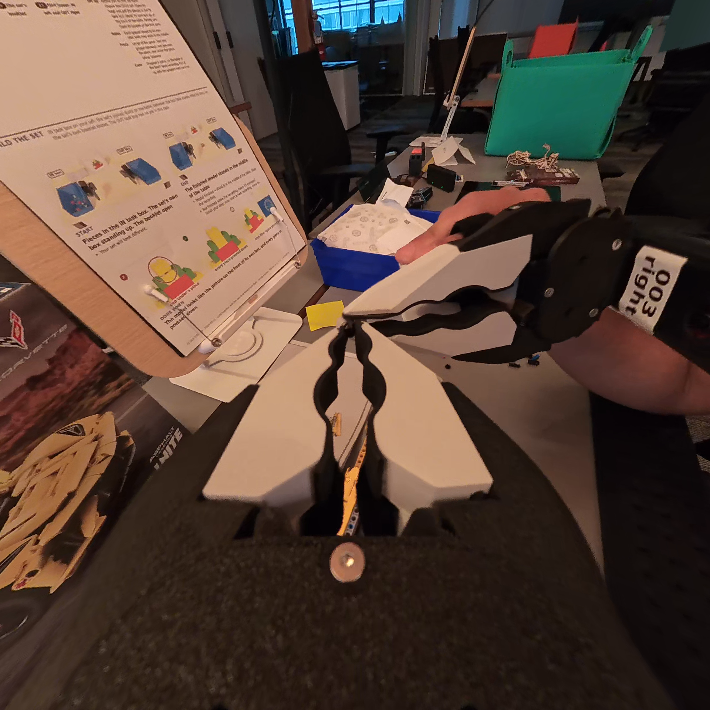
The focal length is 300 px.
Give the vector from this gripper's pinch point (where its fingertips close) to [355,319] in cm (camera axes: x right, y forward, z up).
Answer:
(0.0, 0.5, 0.4)

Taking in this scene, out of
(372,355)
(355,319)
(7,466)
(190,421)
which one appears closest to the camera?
(372,355)

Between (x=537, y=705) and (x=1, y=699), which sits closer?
(x=537, y=705)

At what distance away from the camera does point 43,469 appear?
0.270 m

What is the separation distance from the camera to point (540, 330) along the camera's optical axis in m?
0.179

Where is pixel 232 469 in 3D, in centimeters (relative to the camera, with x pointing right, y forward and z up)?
(-2.8, 6.9, -2.7)

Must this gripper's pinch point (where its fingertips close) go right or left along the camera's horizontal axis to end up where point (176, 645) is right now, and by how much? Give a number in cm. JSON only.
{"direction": "left", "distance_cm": 2.5}

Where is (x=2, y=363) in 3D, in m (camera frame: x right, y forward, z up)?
(-0.284, 0.240, -0.007)

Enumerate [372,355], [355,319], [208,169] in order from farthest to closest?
1. [208,169]
2. [355,319]
3. [372,355]

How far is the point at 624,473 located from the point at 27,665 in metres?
0.628

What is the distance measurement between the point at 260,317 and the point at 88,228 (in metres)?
0.331

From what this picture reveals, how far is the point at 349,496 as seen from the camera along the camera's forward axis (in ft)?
1.060

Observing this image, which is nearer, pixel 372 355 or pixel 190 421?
pixel 372 355

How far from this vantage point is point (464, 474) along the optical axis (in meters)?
0.068

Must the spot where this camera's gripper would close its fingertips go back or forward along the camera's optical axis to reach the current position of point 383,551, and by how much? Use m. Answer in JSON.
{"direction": "back", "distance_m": 0.101}

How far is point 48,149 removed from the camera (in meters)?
0.272

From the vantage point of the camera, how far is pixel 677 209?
3.079ft

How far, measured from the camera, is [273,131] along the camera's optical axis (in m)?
4.788

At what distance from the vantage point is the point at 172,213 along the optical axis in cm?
35.4

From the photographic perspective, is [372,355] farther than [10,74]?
No

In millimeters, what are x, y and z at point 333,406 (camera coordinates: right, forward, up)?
(-33, 455, -79)

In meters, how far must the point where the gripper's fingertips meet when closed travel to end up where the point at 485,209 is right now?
0.108

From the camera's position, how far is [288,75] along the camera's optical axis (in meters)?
1.133

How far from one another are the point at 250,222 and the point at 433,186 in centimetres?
85.1

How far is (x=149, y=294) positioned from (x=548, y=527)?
0.396 m

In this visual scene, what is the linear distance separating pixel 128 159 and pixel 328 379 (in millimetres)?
389

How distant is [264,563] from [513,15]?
800.8 cm
